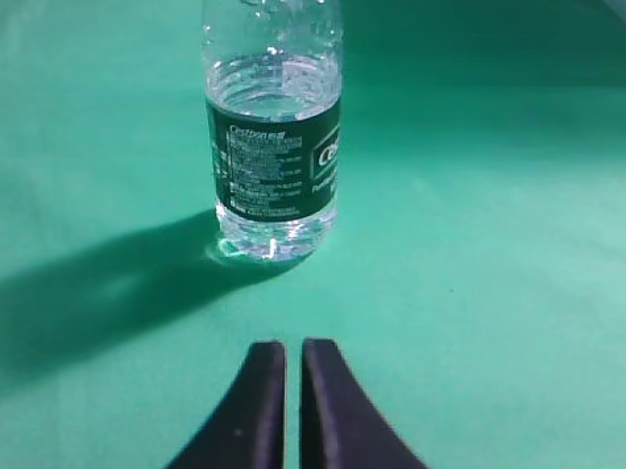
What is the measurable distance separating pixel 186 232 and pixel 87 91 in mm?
165

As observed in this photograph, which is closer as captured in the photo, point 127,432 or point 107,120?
point 127,432

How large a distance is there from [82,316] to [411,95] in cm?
26.1

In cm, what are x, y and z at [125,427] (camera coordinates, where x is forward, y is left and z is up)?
(25.7, 7.4, -7.7)

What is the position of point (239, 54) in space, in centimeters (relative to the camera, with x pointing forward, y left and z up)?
(25.4, 2.9, 7.1)

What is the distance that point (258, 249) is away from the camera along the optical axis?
31.2cm

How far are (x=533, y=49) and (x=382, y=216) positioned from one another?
228 millimetres

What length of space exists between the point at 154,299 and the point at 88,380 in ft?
0.162

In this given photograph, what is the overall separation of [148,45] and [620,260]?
35.8cm

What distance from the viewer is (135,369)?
0.277m

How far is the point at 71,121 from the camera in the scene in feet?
1.357

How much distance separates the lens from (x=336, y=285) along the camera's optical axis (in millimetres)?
315

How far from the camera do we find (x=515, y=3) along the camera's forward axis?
0.554 metres

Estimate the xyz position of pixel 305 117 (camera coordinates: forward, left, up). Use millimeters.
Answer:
(264, 3, 48)

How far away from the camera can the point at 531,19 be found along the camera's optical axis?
0.530 m

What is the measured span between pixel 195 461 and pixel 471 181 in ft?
1.047

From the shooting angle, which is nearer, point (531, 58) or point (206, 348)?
point (206, 348)

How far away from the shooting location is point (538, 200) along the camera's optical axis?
1.189 ft

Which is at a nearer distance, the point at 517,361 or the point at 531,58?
the point at 517,361

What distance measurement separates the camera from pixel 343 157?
1.275 ft

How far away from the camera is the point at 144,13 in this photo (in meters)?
0.528
